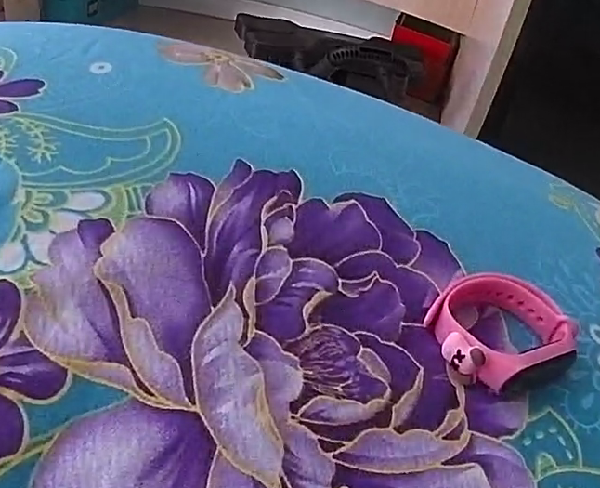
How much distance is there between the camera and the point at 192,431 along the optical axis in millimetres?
162

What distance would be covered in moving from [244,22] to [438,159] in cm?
98.8

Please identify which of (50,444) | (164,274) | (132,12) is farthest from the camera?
(132,12)

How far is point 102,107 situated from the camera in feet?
0.928

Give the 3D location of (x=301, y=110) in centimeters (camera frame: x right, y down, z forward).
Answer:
(0.3, -7.6, 31.7)

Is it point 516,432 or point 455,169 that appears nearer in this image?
point 516,432

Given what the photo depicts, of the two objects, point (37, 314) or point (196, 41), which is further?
point (196, 41)

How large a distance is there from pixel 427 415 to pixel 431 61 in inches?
48.05

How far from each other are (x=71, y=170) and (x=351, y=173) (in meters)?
0.131

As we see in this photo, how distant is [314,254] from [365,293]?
2.6 centimetres

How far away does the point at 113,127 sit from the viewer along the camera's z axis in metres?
0.270

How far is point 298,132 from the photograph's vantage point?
298 millimetres

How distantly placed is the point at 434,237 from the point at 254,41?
3.223ft

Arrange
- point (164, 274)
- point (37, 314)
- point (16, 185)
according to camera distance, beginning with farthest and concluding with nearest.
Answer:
point (16, 185), point (164, 274), point (37, 314)

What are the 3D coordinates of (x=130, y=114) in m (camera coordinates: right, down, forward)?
(-0.083, -0.069, 0.282)

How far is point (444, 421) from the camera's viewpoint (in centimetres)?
19.0

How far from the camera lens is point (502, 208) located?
28.9 centimetres

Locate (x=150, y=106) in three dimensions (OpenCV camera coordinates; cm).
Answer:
(-7.5, -7.5, 29.1)

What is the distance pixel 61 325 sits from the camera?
6.93 inches

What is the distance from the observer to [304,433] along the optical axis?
17.0cm

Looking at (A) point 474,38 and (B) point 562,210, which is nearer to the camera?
(B) point 562,210

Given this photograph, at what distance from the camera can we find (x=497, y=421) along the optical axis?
0.641 feet

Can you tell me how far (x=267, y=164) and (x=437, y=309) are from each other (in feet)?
0.348
